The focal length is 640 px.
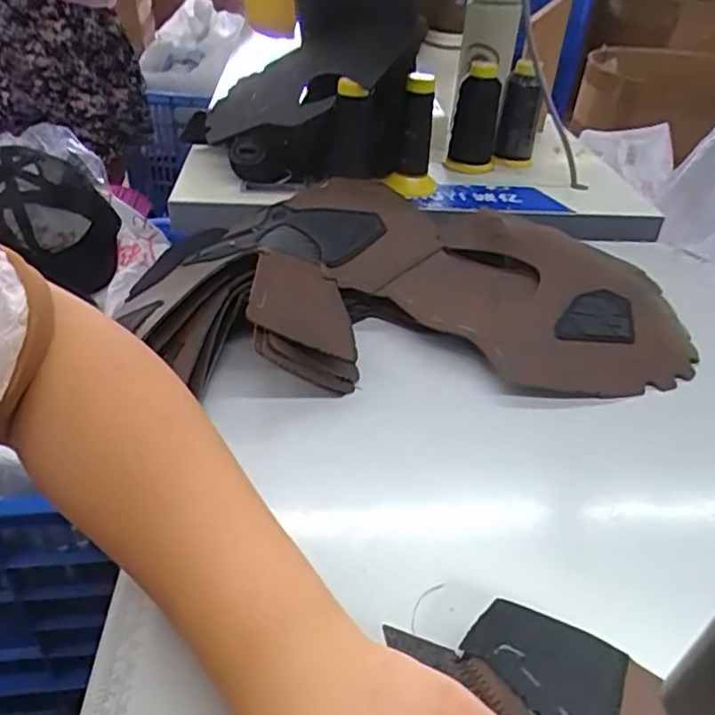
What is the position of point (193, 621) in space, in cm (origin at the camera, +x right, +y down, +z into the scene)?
(-6.8, 10.9, 26.4)

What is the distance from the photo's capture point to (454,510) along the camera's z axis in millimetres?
466

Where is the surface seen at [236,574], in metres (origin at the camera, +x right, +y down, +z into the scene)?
(-0.049, 0.088, 0.261)

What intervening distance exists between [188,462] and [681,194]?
3.026ft

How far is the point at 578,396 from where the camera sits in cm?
46.4

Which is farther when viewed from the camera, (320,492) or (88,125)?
(88,125)

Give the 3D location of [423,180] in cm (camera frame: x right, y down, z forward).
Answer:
(7.3, -19.6, 70.4)

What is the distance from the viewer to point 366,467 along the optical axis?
46.6 cm

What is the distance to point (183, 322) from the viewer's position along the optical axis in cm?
46.6

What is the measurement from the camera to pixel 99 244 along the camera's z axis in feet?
2.557

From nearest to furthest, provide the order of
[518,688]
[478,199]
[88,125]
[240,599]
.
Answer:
[240,599]
[518,688]
[478,199]
[88,125]

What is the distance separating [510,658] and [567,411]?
215 millimetres

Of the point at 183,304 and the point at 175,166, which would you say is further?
the point at 175,166

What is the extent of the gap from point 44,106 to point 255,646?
1256mm

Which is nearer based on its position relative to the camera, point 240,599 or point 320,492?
point 240,599

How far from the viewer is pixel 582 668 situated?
288 millimetres

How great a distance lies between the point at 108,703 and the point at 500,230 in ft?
1.435

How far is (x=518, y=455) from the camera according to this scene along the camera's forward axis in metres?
0.461

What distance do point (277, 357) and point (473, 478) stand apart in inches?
6.60

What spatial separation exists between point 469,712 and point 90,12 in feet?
4.369

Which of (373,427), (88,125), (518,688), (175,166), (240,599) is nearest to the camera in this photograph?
(240,599)

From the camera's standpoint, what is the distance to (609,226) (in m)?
0.700

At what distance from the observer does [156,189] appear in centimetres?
162.7
